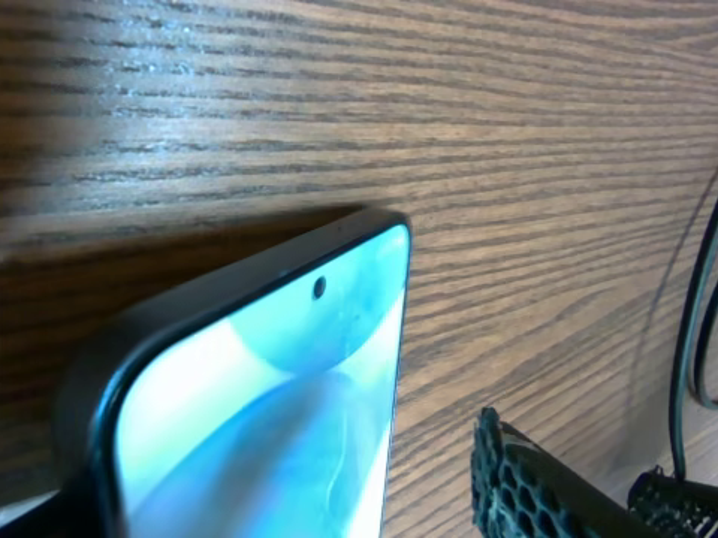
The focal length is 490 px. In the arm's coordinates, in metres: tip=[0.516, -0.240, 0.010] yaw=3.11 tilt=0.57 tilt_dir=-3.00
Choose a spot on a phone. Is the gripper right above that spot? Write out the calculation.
Phone: at (223, 420)
Spot straight below the gripper: (335, 441)
Gap right in the picture ~ -0.024 m
Gap up in the picture ~ 0.020 m
Picture right, in the arm's axes = (cos(yaw), sin(yaw)) = (cos(3.11), sin(3.11)) = (-1.000, 0.032)
Picture up, in the arm's axes = (-sin(yaw), cos(yaw)) = (-0.032, -1.000)
Move = gap right * picture right + gap up * picture up = -0.024 * (-1.000, 0.032) + 0.020 * (-0.032, -1.000) = (0.023, -0.021) m
Goal = tip + move = (0.516, -0.240) + (0.023, -0.021) = (0.539, -0.261) m
Distance to move = sqrt(0.023**2 + (-0.021)**2) = 0.031 m
Lined up (within 0.02 m)? 0.031 >= 0.02, so no
